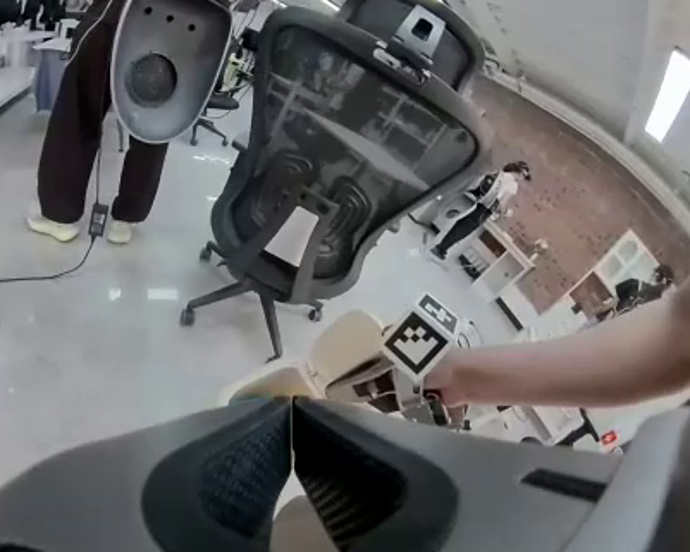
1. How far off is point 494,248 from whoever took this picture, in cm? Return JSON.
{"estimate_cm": 362.4}
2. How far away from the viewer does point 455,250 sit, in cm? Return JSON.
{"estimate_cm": 388.2}
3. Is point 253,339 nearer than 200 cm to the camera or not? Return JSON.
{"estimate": true}
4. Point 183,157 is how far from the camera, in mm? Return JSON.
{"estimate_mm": 1650}
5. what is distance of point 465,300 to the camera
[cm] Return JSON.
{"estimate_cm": 298.1}
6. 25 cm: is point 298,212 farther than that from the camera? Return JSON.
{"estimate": true}
